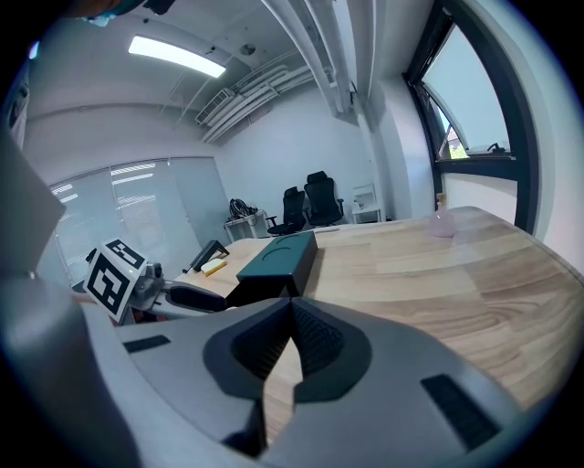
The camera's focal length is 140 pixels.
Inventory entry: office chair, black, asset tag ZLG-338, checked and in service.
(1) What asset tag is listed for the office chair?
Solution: ZLG-338
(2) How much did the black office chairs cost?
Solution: Can't tell from the photo
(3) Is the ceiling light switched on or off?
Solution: Switched on
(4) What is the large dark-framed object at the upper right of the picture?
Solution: It is a window.
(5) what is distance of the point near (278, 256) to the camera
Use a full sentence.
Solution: The z-distance from the camera to the point near (278, 256) is 1.1 feet.
